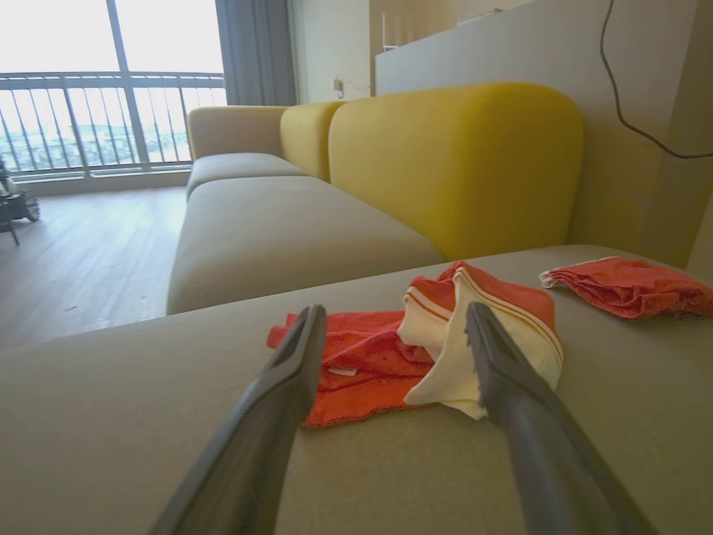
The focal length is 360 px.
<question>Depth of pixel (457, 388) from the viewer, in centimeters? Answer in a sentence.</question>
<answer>Along the camera's viewing axis, pixel (457, 388) is 27.5 centimeters out.</answer>
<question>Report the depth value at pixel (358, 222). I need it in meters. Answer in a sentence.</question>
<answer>Pixel (358, 222) appears at a camera distance of 0.935 meters.</answer>
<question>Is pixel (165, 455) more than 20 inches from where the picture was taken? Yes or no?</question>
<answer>No</answer>
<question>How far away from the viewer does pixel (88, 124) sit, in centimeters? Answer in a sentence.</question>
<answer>From the viewpoint of this photo, pixel (88, 124) is 335.6 centimeters away.</answer>
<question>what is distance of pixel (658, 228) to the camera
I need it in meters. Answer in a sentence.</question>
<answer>Seen from the camera, pixel (658, 228) lies at a depth of 0.736 meters.</answer>
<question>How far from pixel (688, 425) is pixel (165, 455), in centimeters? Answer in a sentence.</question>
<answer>The straight-line distance between pixel (165, 455) and pixel (688, 425) is 42.0 centimeters.</answer>
